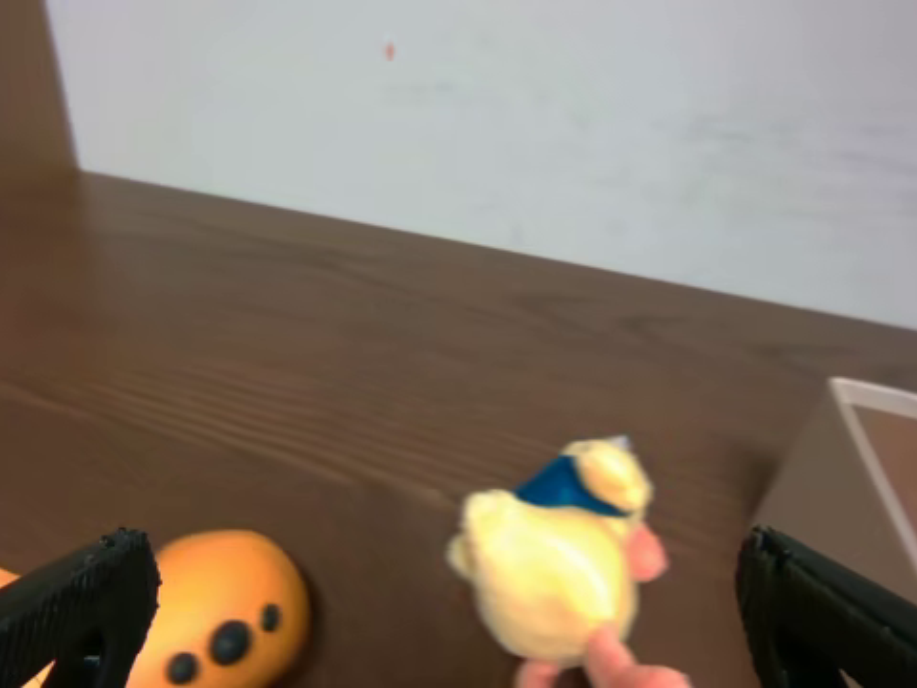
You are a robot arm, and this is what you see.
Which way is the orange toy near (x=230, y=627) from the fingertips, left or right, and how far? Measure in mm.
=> left 65 mm
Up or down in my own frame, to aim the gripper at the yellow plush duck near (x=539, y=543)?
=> down
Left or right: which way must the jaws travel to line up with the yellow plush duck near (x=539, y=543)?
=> right
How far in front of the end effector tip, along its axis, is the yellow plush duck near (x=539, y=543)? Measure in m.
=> about 0.11 m
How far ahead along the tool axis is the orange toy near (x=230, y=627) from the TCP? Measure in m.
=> about 0.06 m
